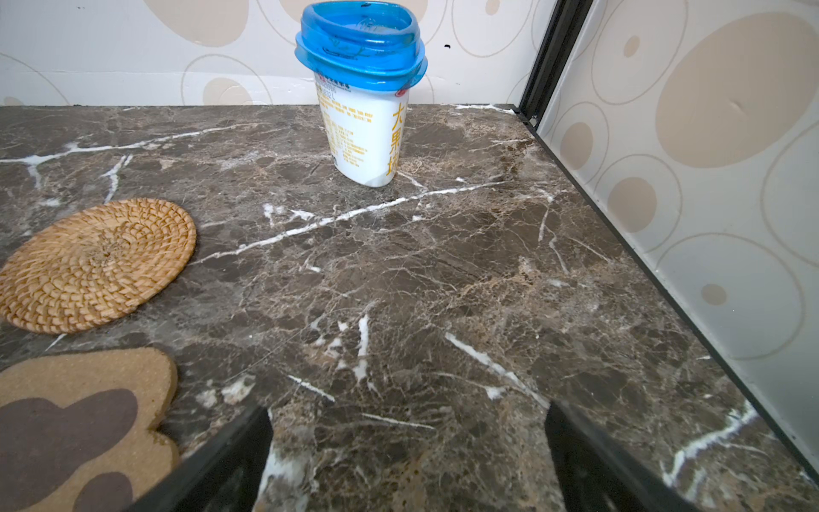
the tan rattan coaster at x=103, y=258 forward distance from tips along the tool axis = 109 millimetres
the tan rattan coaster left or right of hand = left
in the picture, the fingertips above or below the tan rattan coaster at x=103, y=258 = below
